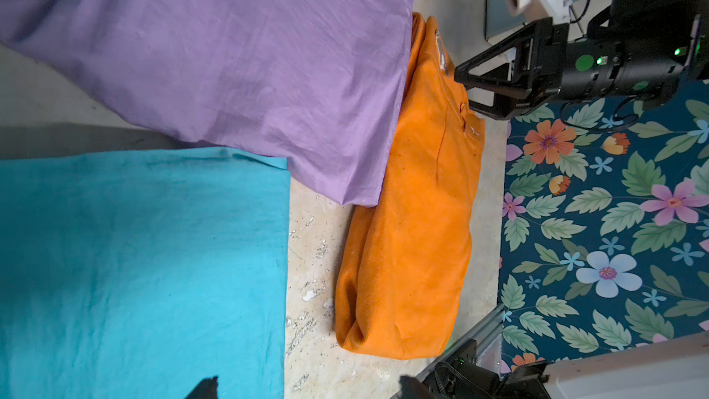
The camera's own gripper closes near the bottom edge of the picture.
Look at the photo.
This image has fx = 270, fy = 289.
- From the camera, how far is the turquoise pants near (104, 266)?
- 130 mm
- Is the tool tip left of the turquoise pants near (104, 266)? (yes/no)
- No
- Self-check: in my camera frame, up or down to aim at the turquoise pants near (104, 266)?
- Up
